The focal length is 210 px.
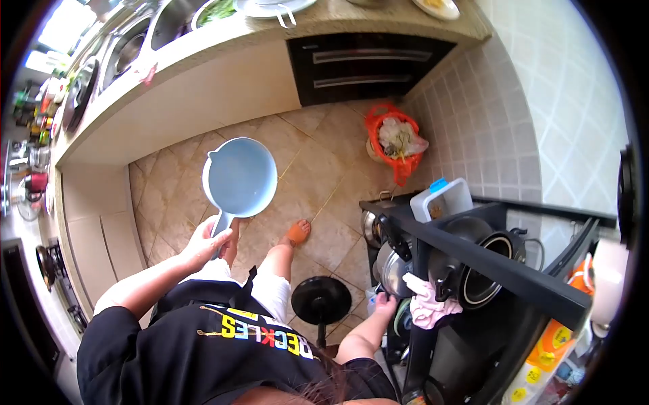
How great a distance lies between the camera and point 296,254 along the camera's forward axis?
49.25 inches

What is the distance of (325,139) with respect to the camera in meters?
1.186

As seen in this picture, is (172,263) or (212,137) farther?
(212,137)

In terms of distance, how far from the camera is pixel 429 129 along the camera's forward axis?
3.046 ft

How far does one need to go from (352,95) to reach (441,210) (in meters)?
0.829

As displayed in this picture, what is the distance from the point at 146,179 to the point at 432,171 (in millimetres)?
1916

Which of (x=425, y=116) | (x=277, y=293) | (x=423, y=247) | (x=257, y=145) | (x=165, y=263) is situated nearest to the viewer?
(x=165, y=263)

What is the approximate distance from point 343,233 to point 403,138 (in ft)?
2.128

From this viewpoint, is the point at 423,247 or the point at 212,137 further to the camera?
the point at 212,137

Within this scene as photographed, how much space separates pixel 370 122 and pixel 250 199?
0.746 meters

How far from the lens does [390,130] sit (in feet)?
2.906

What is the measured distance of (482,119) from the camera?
21.99 inches

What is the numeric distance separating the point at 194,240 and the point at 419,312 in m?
0.610

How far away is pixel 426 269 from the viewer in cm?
47.4

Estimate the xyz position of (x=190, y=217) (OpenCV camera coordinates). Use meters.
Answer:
(-0.888, 0.136, 1.261)

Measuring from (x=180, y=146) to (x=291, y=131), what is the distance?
2.606 feet

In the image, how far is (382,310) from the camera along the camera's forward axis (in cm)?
56.1

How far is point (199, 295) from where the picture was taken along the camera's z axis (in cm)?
33.3

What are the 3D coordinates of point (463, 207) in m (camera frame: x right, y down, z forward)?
(0.578, 0.036, 0.680)

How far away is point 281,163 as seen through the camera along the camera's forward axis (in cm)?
120.9

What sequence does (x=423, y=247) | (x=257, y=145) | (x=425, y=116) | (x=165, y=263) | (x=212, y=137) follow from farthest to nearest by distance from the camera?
(x=212, y=137) > (x=425, y=116) > (x=423, y=247) > (x=257, y=145) > (x=165, y=263)

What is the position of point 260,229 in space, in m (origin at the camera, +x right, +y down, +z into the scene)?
(-0.338, 0.189, 1.206)
